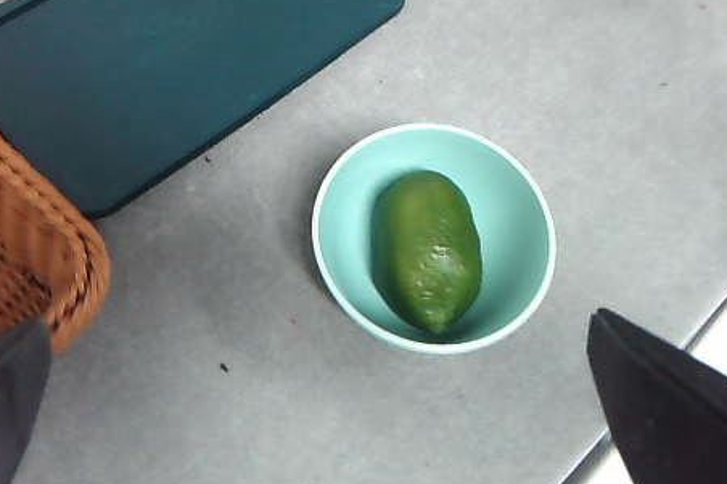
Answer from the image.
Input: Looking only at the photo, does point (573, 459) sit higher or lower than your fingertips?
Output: Lower.
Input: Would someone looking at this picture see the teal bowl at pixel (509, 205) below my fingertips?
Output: No.
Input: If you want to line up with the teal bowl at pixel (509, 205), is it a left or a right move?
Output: Right.
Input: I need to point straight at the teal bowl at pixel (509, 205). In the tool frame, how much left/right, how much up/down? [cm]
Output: 9.8cm to the right / 8.7cm down.
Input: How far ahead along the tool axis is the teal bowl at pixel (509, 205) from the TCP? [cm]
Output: 24.9cm.
